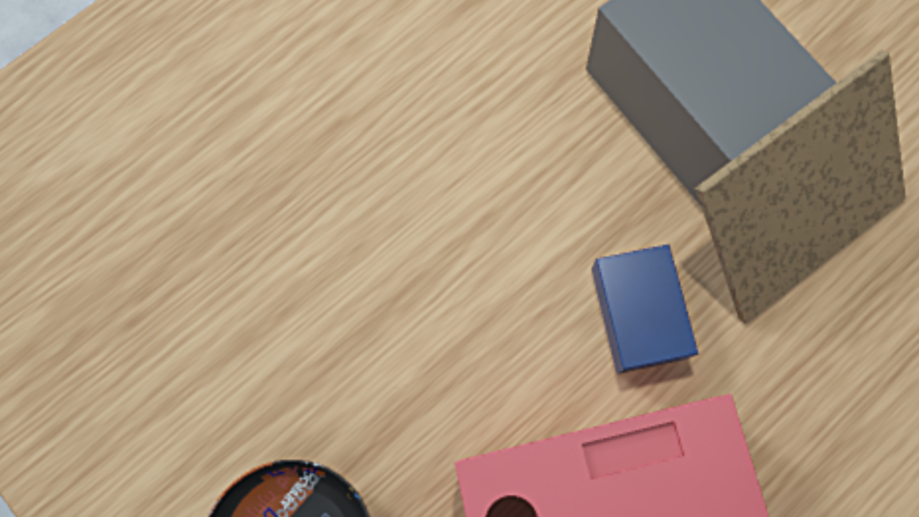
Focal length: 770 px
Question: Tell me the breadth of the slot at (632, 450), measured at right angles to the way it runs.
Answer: 0.016 m

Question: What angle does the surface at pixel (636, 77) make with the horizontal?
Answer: 90 deg

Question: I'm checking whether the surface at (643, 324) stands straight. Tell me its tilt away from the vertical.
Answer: 90 deg

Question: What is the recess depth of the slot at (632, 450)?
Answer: 0.004 m

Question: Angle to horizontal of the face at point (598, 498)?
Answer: 0 deg

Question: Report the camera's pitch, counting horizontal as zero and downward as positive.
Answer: 76 deg

